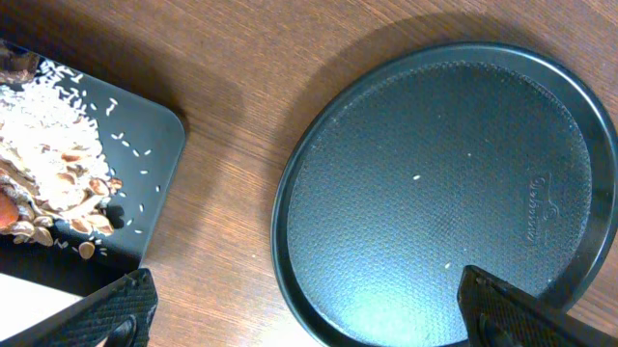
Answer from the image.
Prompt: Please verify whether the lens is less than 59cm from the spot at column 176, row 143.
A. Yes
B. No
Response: A

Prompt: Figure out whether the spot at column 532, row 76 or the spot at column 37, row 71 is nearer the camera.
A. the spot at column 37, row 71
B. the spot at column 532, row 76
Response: A

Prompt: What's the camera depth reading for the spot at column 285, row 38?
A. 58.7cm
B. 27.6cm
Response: B

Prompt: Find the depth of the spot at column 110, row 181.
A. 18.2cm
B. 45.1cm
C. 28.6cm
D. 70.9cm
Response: C

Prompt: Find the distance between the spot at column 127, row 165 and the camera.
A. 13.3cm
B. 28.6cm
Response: B

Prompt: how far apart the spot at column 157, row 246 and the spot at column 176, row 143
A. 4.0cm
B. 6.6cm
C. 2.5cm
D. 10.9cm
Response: D

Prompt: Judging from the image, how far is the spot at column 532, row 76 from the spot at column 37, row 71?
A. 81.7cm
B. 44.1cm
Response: B

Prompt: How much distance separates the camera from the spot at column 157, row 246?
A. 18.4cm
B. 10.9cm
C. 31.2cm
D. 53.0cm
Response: C

